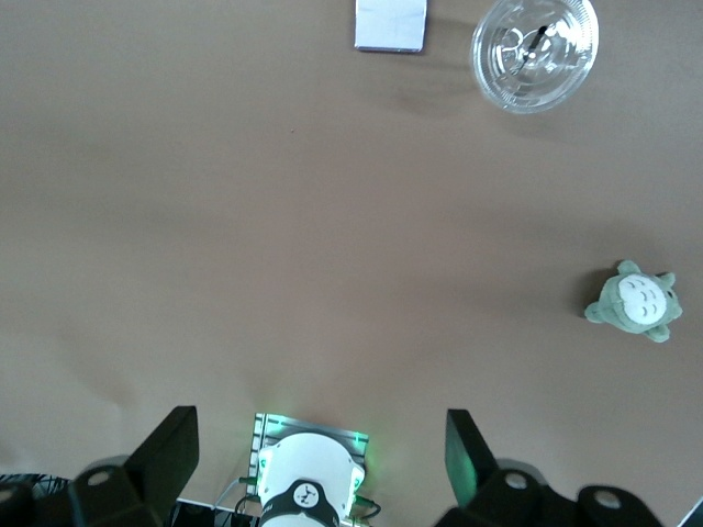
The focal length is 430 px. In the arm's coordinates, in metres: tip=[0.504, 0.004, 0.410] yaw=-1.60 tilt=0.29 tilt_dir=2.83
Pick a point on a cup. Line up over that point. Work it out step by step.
Cup: at (535, 51)
Where the gripper would land: (369, 187)
Gap right in the picture ≈ 0.141 m
Gap up in the picture ≈ 0.146 m
Picture right, in the arm's axes = (cos(yaw), sin(yaw)) = (cos(-1.60), sin(-1.60)) = (-0.029, -1.000)
Picture up, in the arm's axes = (-sin(yaw), cos(yaw)) = (1.000, -0.029)
Move = gap right × picture right + gap up × picture up = 0.141 × (-0.029, -1.000) + 0.146 × (1.000, -0.029) = (0.142, -0.145) m
Goal = tip + move = (0.504, 0.004) + (0.142, -0.145) = (0.646, -0.141) m
Distance to move = √(0.142² + (-0.145)²) = 0.203 m
Lined up to begin with (within 0.02 m)? 0.203 ≥ 0.02, so no
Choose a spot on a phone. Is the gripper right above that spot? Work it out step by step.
Phone: at (390, 23)
Where the gripper would land: (369, 187)
Gap right in the picture ≈ 0.024 m
Gap up in the picture ≈ 0.183 m
Picture right, in the arm's axes = (cos(yaw), sin(yaw)) = (cos(-1.60), sin(-1.60)) = (-0.029, -1.000)
Picture up, in the arm's axes = (-sin(yaw), cos(yaw)) = (1.000, -0.029)
Move = gap right × picture right + gap up × picture up = 0.024 × (-0.029, -1.000) + 0.183 × (1.000, -0.029) = (0.182, -0.029) m
Goal = tip + move = (0.504, 0.004) + (0.182, -0.029) = (0.686, -0.025) m
Distance to move = √(0.182² + (-0.029)²) = 0.184 m
Lined up (within 0.02 m)? 0.184 ≥ 0.02, so no
